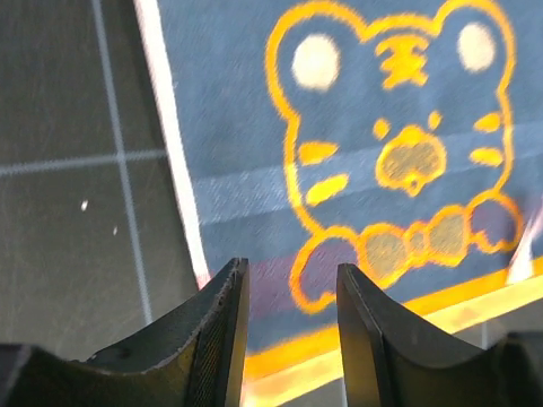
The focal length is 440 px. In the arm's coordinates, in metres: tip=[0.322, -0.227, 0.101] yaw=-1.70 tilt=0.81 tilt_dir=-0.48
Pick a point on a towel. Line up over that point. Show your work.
Towel: at (362, 101)
Where the gripper would land: (238, 233)
Gap right in the picture ~ 0.069 m
Gap up in the picture ~ 0.068 m
Picture right, in the arm's axes = (cos(yaw), sin(yaw)) = (cos(-1.70), sin(-1.70)) = (-0.129, -0.992)
Picture up, in the arm's axes = (-sin(yaw), cos(yaw)) = (0.992, -0.129)
Move = gap right * picture right + gap up * picture up = 0.069 * (-0.129, -0.992) + 0.068 * (0.992, -0.129) = (0.059, -0.077) m
New position = tip + move = (0.322, -0.227) + (0.059, -0.077) = (0.381, -0.304) m
Length of the move = sqrt(0.059**2 + (-0.077)**2) = 0.097 m
Already lined up (within 0.02 m)? 0.097 >= 0.02, so no
